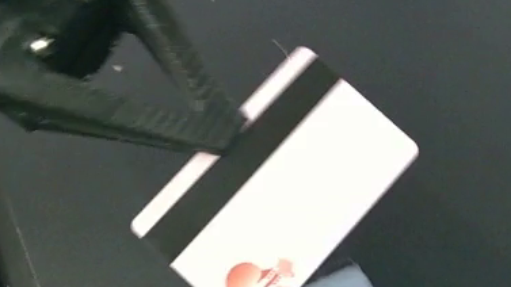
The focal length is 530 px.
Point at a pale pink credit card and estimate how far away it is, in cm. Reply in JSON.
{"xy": [246, 222], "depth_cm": 17.2}
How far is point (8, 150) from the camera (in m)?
0.37
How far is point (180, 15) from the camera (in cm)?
45.0
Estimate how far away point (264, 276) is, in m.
0.17
